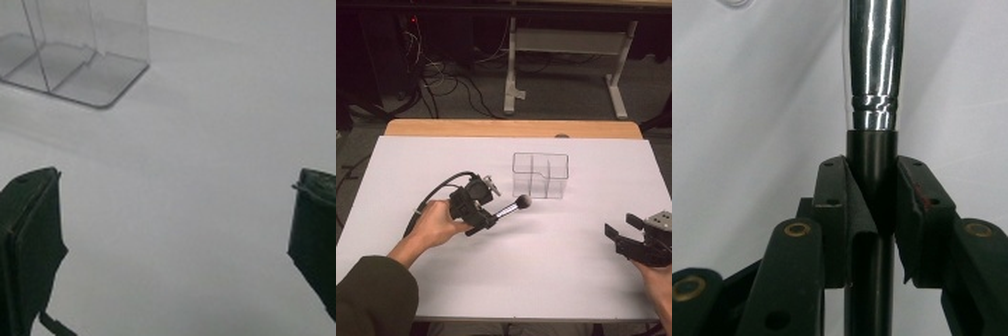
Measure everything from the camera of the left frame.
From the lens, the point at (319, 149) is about 8.8 inches away.
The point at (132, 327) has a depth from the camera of 6.1 inches.
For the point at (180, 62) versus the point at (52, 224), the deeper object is the point at (180, 62).
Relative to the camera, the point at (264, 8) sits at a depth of 13.3 inches.
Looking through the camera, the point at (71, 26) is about 8.4 inches away.
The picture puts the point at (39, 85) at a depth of 10.1 inches.
